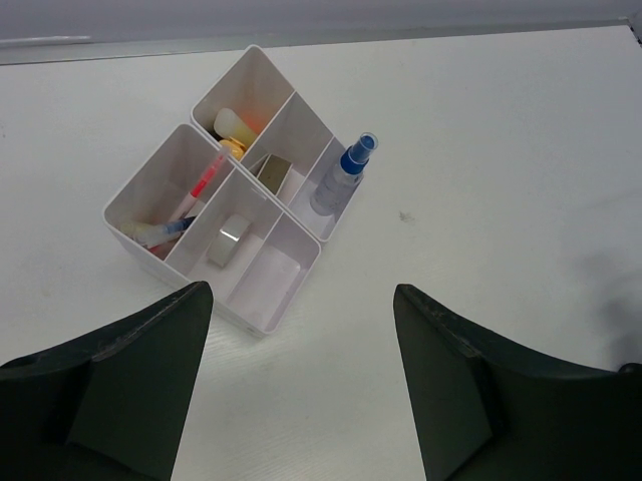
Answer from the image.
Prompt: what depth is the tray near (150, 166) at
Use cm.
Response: I'd say 27.6 centimeters.

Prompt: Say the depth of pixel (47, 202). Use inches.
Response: Maybe 14.6 inches.

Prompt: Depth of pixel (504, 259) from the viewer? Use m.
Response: The depth is 0.494 meters.

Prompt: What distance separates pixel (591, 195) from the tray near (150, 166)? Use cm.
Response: That's roughly 59.7 centimeters.

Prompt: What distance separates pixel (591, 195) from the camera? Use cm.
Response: Approximately 56.9 centimeters.

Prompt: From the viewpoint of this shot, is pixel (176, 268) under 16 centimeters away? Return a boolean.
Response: False

